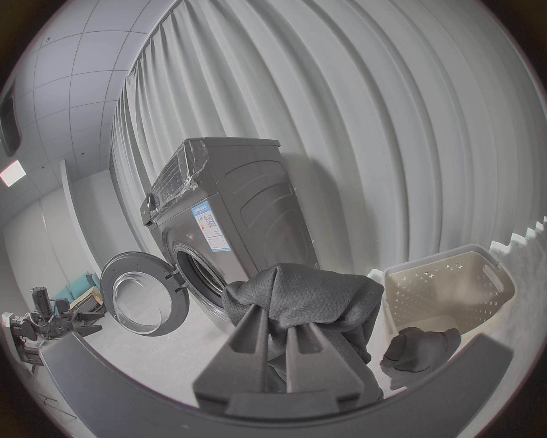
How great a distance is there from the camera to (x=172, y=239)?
0.47 meters

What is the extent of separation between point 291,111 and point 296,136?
0.13 metres

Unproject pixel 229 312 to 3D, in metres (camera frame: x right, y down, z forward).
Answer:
(-0.030, 0.063, 0.087)

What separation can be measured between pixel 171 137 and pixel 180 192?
105.5 centimetres

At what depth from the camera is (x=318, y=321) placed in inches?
2.50

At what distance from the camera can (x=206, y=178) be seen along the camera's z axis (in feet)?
0.87

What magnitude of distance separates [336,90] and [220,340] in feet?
4.71

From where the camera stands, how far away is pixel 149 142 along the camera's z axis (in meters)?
1.05

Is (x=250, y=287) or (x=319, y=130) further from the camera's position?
(x=319, y=130)

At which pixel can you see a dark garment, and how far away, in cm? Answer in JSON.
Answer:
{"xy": [310, 291], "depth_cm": 7.0}

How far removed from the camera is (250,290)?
0.08m

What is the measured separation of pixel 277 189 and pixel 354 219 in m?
0.41

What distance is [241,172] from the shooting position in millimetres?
352

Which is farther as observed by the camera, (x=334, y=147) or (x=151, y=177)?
(x=151, y=177)

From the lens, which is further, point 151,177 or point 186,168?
point 151,177

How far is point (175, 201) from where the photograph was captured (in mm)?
315

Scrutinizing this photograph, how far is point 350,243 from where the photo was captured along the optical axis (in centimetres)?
67.2

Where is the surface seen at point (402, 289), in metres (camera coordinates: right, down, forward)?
(0.422, 0.233, 0.361)
